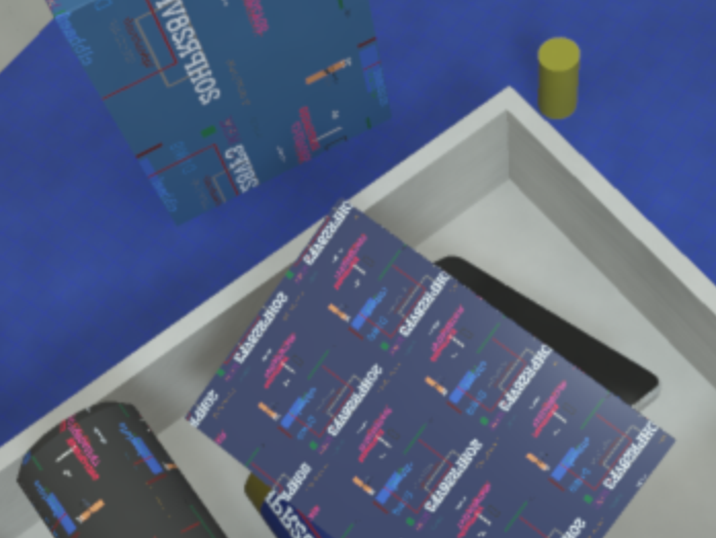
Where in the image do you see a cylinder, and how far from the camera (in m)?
[559, 77], 0.653 m

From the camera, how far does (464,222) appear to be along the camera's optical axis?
26.15 inches

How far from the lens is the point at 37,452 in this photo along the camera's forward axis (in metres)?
0.49

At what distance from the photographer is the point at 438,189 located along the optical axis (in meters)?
0.63

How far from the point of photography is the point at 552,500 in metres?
0.48

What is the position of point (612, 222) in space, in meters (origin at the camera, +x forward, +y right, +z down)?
(0.580, 0.131, -0.024)

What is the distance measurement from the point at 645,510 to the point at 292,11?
0.32 meters

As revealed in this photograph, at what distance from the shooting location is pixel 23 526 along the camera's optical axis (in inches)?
24.06

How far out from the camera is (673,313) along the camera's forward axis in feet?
1.91

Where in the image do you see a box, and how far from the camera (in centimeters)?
[218,13], 56.7 centimeters

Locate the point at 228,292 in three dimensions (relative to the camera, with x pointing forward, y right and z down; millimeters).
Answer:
(583, -66, 12)

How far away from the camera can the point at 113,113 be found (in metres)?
0.59

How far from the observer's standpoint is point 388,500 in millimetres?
499
